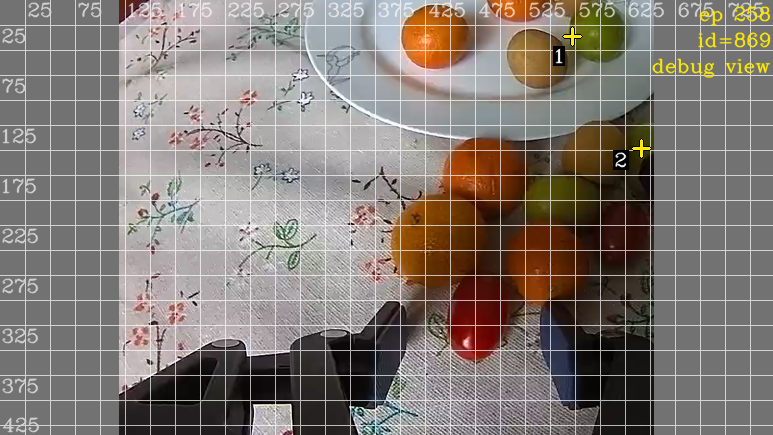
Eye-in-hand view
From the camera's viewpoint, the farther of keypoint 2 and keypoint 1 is keypoint 1.
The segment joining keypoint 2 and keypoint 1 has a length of 7.8 cm.
